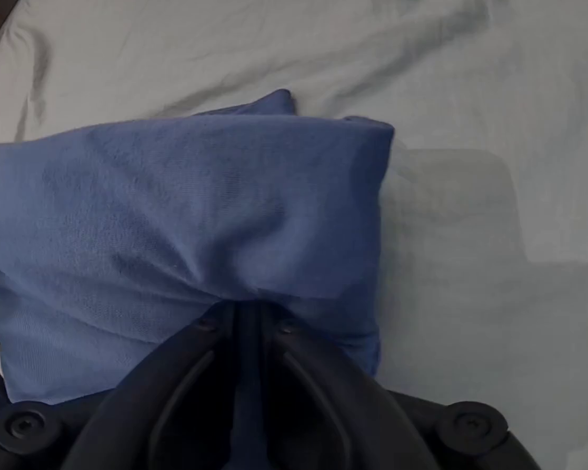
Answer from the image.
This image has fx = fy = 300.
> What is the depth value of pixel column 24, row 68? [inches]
11.1 in
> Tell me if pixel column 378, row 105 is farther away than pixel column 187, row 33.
no
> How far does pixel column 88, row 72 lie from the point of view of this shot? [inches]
7.4 in
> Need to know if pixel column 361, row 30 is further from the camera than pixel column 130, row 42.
no
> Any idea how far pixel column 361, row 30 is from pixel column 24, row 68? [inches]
20.0 in
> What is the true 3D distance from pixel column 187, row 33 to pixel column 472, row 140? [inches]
6.6 in
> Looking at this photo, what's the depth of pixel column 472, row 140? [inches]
3.7 in
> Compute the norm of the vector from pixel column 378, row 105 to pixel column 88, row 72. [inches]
9.5 in
